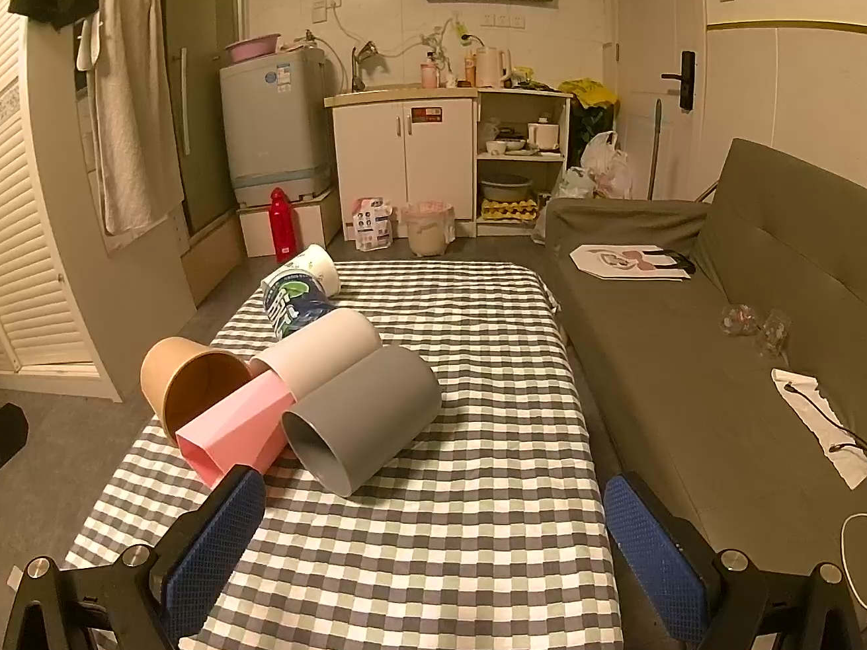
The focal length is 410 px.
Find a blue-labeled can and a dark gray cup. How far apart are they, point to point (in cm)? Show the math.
Blue-labeled can: at (295, 300), depth ≈ 37.3 cm
Dark gray cup: at (346, 428), depth ≈ 24.5 cm
Gap in the image plane ≈ 12.5 cm
Depth gap = 37.3 − 24.5 = 12.8 cm
Distance = √(gap in the image plane² + depth gap²) = √(12.5² + 12.8²) = 17.9 cm
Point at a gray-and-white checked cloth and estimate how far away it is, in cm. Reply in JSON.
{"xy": [438, 617], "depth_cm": 19.6}
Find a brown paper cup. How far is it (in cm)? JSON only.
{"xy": [192, 377], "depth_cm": 29.6}
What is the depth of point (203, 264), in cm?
166.8
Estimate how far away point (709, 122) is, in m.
1.072
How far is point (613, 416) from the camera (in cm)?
74.6
